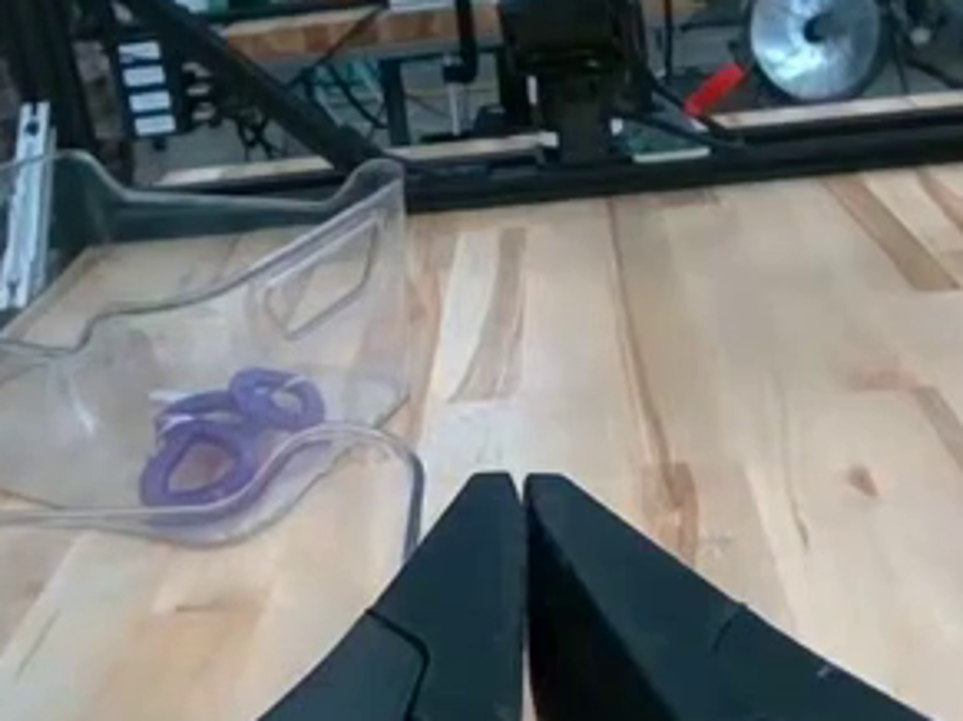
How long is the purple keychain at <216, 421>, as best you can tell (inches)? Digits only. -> 3.2
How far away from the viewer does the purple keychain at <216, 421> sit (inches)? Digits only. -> 16.3
